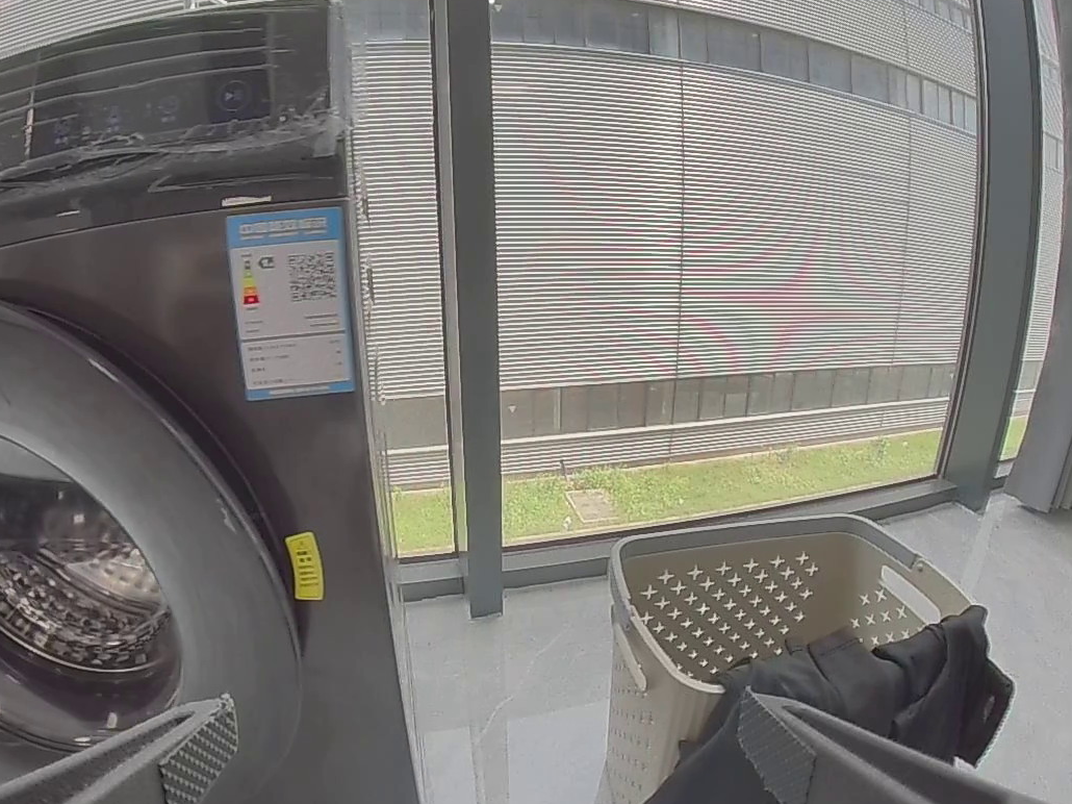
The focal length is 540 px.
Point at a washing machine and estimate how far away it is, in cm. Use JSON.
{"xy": [50, 343], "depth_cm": 24.2}
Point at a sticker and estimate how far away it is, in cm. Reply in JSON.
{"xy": [285, 259], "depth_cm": 29.0}
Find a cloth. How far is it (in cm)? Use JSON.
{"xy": [930, 693], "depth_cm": 37.8}
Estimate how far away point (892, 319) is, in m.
1.16
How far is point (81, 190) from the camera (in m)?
0.25
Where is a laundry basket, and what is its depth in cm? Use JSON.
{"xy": [702, 603], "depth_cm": 65.2}
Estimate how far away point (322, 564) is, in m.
0.36
